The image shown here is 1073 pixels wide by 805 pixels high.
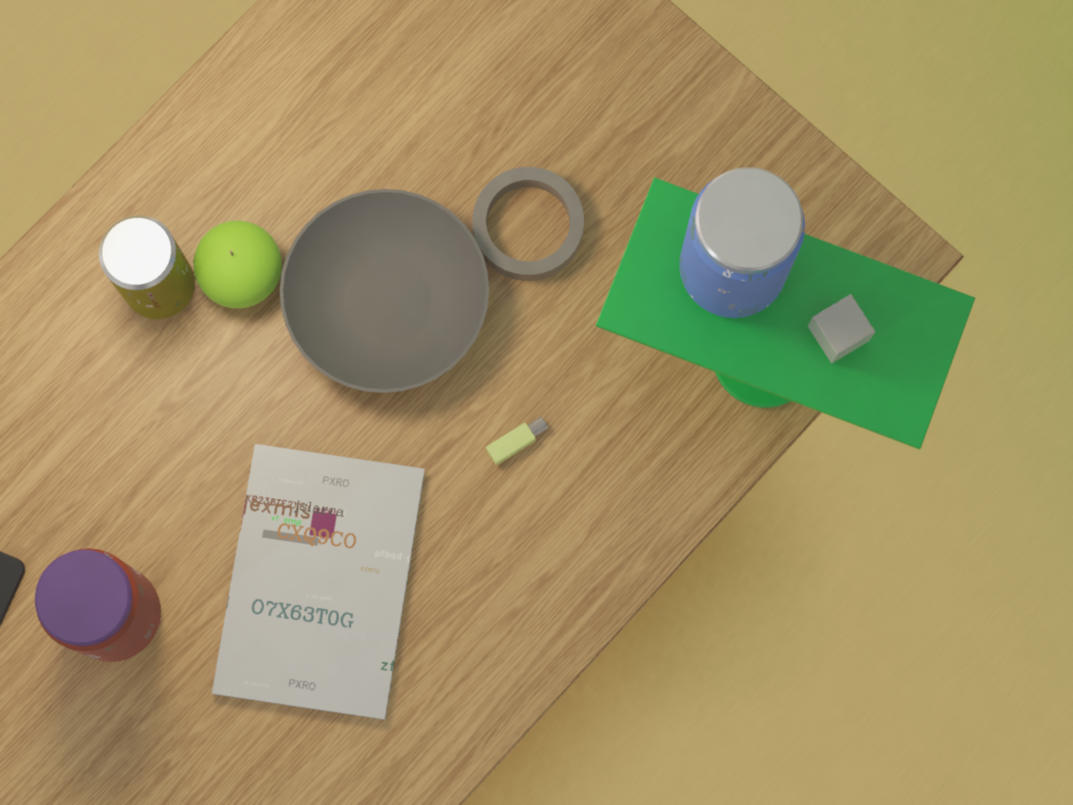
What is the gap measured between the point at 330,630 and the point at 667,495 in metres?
0.321

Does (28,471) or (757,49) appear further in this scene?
(757,49)

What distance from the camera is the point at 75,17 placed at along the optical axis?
9.644 ft

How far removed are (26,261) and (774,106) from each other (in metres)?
0.699

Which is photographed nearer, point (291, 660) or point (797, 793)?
point (291, 660)

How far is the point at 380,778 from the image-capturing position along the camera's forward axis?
200.3 centimetres

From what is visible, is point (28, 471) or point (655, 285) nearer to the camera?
point (655, 285)

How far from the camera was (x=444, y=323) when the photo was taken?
2070mm

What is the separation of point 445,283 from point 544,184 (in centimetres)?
12.7

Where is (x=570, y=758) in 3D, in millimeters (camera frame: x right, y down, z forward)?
(40, 428, 2766)

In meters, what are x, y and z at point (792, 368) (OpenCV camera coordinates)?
(0.210, -0.028, 1.885)

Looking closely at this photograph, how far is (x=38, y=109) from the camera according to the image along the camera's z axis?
2.917m

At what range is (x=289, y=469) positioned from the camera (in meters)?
2.042

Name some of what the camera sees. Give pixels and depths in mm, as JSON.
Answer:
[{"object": "plug", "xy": [515, 440], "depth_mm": 2045}]

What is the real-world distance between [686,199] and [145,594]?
0.565 metres

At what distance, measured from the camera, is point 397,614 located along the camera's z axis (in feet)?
6.622

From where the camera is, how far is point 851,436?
9.314 feet

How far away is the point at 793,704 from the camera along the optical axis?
2.778 m
